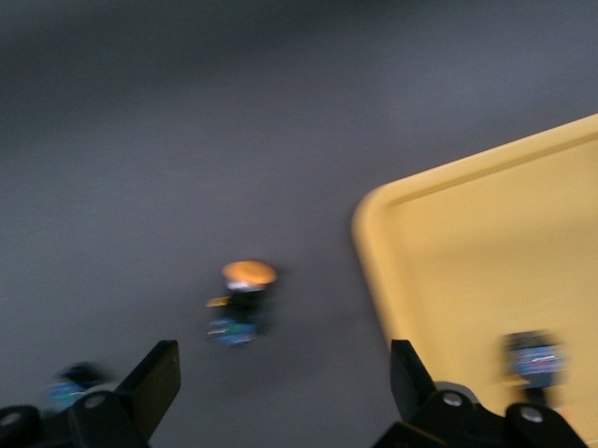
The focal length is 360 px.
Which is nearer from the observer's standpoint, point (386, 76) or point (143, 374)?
point (143, 374)

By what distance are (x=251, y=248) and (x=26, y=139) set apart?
249mm

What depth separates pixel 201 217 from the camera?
0.353 meters

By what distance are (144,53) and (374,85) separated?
0.214 m

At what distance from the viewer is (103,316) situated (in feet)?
1.245

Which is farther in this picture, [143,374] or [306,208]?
[306,208]

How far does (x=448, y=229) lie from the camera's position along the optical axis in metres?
0.331

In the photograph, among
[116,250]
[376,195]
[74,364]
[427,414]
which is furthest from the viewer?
[74,364]

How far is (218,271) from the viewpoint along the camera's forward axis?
36.1cm

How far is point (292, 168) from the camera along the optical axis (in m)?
0.338

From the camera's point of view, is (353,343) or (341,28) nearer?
(341,28)

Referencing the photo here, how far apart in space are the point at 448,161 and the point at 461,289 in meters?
0.121

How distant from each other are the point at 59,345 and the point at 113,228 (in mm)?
150

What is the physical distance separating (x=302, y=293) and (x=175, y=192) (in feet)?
0.520

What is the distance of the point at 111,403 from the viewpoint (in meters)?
0.105

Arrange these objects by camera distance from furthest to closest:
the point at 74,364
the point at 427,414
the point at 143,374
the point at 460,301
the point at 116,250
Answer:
1. the point at 74,364
2. the point at 116,250
3. the point at 460,301
4. the point at 143,374
5. the point at 427,414

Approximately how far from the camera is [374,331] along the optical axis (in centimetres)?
35.6

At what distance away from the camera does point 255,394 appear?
0.379 m

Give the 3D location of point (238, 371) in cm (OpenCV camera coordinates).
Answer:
(-6.6, 15.3, 37.6)

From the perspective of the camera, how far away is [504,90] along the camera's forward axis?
0.312m

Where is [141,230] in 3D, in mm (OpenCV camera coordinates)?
(-160, 5, 361)

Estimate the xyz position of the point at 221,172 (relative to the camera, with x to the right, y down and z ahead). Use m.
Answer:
(-0.076, -0.051, 0.344)

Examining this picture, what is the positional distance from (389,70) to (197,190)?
8.20 inches
